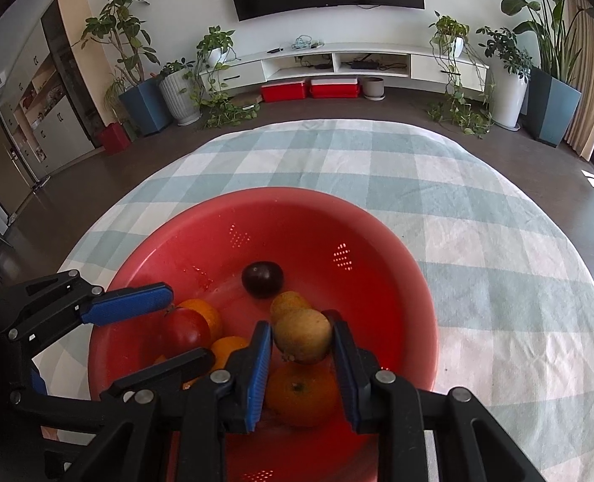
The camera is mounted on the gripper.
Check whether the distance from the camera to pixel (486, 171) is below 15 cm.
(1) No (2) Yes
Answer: (1)
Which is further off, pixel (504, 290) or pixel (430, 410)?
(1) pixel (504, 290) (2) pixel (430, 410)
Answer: (1)
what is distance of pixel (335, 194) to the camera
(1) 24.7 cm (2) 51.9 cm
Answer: (1)
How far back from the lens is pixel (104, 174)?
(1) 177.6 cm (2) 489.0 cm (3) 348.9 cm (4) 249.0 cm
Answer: (1)
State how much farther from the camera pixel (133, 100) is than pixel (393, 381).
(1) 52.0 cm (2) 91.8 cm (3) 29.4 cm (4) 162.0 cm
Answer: (4)
